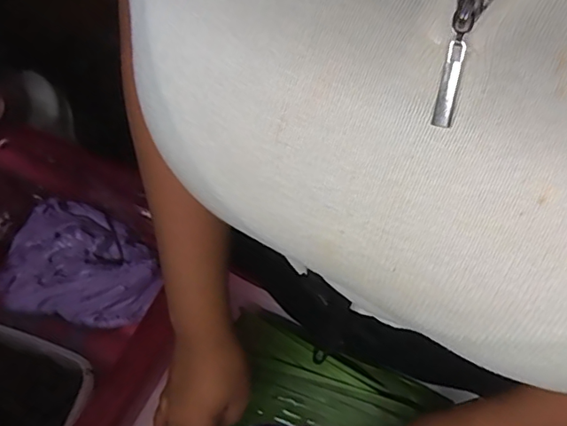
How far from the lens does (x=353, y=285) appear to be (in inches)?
8.54

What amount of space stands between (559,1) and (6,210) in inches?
24.38

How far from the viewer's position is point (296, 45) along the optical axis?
0.17m

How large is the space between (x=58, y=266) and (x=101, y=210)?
80 mm

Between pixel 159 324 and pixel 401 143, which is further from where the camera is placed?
pixel 159 324

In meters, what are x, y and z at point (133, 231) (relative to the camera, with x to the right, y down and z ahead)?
(-0.177, 0.021, 0.622)

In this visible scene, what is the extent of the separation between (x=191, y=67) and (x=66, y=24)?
3.923 feet

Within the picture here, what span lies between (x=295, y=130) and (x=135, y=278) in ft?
1.38

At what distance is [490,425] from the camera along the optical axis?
1.238 ft

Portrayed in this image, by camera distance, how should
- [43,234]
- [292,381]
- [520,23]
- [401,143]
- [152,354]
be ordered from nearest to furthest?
[520,23] < [401,143] < [152,354] < [292,381] < [43,234]

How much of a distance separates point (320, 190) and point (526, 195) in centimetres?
7.0

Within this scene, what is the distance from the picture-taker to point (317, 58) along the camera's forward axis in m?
0.17

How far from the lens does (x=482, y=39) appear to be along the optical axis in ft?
0.49

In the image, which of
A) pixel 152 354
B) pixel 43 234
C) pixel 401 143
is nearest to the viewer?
pixel 401 143

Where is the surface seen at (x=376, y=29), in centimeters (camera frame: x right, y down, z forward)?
(2.9, -5.7, 16.0)

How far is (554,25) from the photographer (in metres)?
0.14

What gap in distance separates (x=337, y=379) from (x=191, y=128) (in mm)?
377

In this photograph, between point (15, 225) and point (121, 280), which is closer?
point (121, 280)

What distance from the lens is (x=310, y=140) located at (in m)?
0.18

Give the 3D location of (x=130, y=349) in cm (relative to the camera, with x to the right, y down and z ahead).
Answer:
(-12.6, 11.3, 43.8)

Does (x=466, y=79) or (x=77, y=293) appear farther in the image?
(x=77, y=293)

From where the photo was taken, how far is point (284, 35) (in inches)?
6.81

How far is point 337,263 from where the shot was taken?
20.9cm
